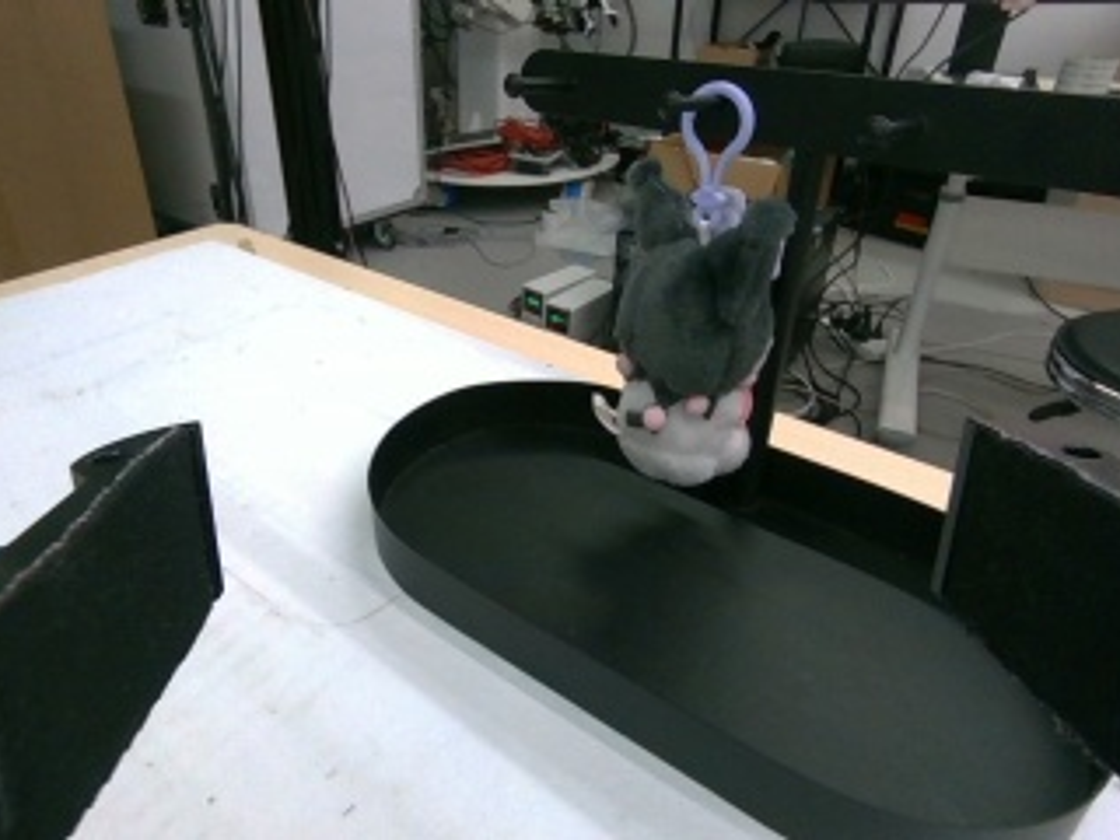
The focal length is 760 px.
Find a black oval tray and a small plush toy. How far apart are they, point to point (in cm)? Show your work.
Black oval tray: pixel (789, 677), depth ≈ 28.0 cm
Small plush toy: pixel (698, 288), depth ≈ 27.8 cm
Offset in the image plane ≈ 14.7 cm
Depth offset = 28.0 - 27.8 = 0.2 cm
Straight-line distance = sqrt(offset in the image plane^2 + depth offset^2) = sqrt(14.7^2 + 0.2^2) = 14.7 cm
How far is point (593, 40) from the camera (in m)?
3.281
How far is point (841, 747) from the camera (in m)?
0.255
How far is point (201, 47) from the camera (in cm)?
128.5
